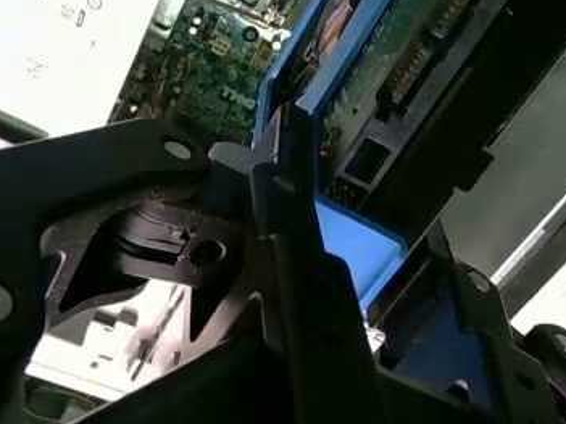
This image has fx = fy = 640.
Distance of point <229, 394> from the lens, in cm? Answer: 7.8 centimeters.
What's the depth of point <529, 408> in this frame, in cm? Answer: 9.0 centimeters.
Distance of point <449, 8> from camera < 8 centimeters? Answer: No.
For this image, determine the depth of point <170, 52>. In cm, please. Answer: 45.2 centimeters.
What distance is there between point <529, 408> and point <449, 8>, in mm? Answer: 74 millimeters.
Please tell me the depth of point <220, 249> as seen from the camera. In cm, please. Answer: 11.3 centimeters.
